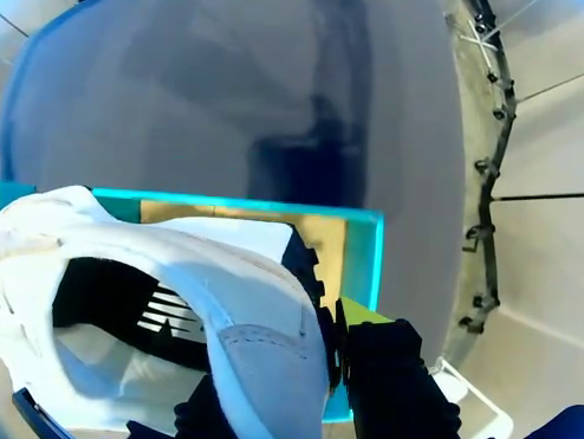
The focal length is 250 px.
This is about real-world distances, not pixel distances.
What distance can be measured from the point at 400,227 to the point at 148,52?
612mm

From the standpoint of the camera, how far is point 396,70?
0.39 metres

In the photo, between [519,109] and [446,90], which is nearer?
[446,90]

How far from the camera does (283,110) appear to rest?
38.6 centimetres

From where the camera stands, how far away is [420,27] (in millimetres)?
382

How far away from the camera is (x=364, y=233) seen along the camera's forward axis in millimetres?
300

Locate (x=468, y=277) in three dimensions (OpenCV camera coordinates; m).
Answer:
(1.039, 0.370, 1.196)

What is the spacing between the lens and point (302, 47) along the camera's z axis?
1.255 ft

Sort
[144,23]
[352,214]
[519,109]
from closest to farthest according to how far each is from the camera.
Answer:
[352,214]
[144,23]
[519,109]

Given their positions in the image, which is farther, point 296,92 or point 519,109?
point 519,109

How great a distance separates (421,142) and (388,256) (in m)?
0.21

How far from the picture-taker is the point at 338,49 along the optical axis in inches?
15.07

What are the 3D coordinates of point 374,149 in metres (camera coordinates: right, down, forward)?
(0.136, -0.116, 0.391)

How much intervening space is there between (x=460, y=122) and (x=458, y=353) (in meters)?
1.51

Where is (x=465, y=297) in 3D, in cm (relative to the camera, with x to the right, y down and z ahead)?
(103.0, 50.0, 120.1)

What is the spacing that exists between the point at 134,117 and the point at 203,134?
16.5 cm

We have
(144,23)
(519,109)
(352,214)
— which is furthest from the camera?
(519,109)

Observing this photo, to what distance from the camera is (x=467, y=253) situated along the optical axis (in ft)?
3.90

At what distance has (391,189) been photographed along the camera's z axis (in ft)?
1.29

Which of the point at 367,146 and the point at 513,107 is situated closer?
the point at 367,146

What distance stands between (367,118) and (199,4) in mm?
459

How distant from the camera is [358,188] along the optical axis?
1.288 feet

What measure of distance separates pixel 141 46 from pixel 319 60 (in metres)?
0.40
